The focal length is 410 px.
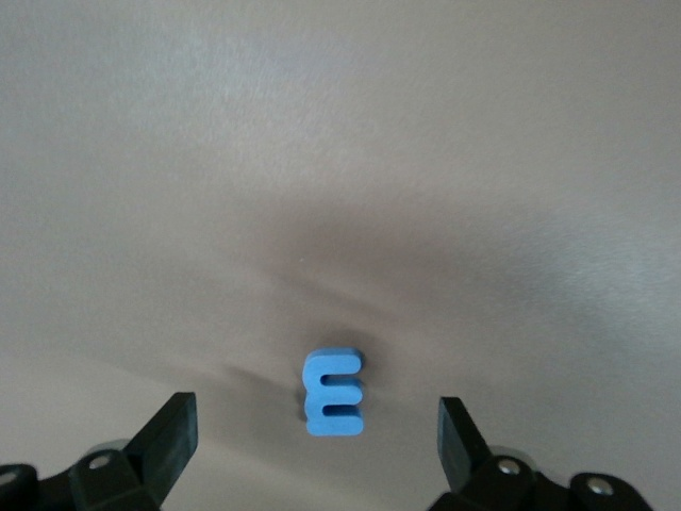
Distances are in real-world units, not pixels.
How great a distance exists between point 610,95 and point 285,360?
16.4 centimetres

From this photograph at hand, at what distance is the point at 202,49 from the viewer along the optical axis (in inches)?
5.99

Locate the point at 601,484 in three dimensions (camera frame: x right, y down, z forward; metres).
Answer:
(0.059, 0.052, 0.094)

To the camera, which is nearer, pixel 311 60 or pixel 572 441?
pixel 311 60

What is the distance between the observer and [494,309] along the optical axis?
17.0 centimetres

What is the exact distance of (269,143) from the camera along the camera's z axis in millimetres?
159

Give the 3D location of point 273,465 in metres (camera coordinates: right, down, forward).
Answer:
(-0.032, 0.093, 0.186)

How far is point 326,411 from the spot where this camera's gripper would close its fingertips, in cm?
1.2

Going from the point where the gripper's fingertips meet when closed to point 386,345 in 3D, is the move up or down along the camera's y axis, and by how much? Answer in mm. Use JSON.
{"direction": "up", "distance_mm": 26}

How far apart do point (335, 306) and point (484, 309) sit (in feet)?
0.202

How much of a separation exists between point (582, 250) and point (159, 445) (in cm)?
16.7

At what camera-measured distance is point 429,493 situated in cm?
18.7

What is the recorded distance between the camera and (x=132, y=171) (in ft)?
0.530

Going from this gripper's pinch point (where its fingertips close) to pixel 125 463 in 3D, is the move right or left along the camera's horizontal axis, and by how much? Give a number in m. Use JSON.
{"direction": "left", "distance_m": 0.047}

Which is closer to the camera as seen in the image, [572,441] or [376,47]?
[376,47]

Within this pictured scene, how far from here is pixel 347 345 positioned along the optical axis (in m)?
0.174

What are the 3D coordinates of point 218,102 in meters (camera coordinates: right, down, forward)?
(-0.048, -0.060, 0.156)

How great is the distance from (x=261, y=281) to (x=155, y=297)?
1.78 inches

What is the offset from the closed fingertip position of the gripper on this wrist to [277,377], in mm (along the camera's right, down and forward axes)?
(-18, -12, 13)

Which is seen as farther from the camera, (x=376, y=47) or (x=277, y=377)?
(x=277, y=377)

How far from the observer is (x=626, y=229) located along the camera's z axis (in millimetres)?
162

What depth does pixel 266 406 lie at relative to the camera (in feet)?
0.592

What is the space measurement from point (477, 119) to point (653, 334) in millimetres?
116

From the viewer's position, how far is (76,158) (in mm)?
161
